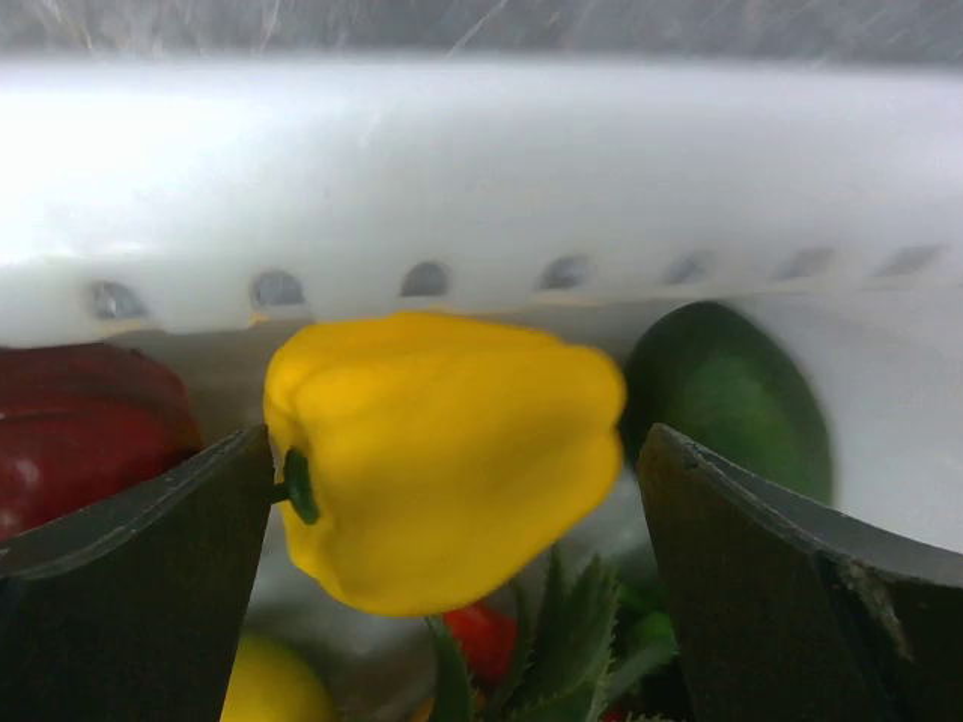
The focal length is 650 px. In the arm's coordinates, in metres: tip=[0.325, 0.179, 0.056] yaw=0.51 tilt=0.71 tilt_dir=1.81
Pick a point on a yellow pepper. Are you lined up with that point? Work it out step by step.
Yellow pepper: at (440, 414)
Where the gripper would land if it went straight down: (454, 436)
Gap right in the image ≈ -0.005 m
Gap up in the image ≈ 0.007 m
Image right, in the arm's axes = (cos(yaw), sin(yaw)) = (cos(0.51), sin(0.51)) = (0.873, 0.488)
Image up, in the arm's axes = (-sin(yaw), cos(yaw)) = (-0.488, 0.873)
Move = gap right · image right + gap up · image up = -0.005 · (0.873, 0.488) + 0.007 · (-0.488, 0.873) = (-0.008, 0.004) m
New position = tip + move = (0.325, 0.179) + (-0.008, 0.004) = (0.317, 0.183) m
Distance to move = √((-0.008)² + 0.004²) = 0.009 m
Lined up (within 0.02 m)? 0.009 < 0.02, so yes
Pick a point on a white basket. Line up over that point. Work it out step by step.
White basket: at (808, 202)
Where the gripper would land if it went straight down: (454, 436)
Gap right in the image ≈ 0.134 m
Gap up in the image ≈ 0.056 m
Image right, in the arm's axes = (cos(yaw), sin(yaw)) = (cos(0.51), sin(0.51)) = (0.873, 0.488)
Image up, in the arm's axes = (-sin(yaw), cos(yaw)) = (-0.488, 0.873)
Move = gap right · image right + gap up · image up = 0.134 · (0.873, 0.488) + 0.056 · (-0.488, 0.873) = (0.090, 0.114) m
New position = tip + move = (0.325, 0.179) + (0.090, 0.114) = (0.415, 0.293) m
Distance to move = √(0.090² + 0.114²) = 0.145 m
Lined up to begin with (within 0.02 m)? 0.145 ≥ 0.02, so no
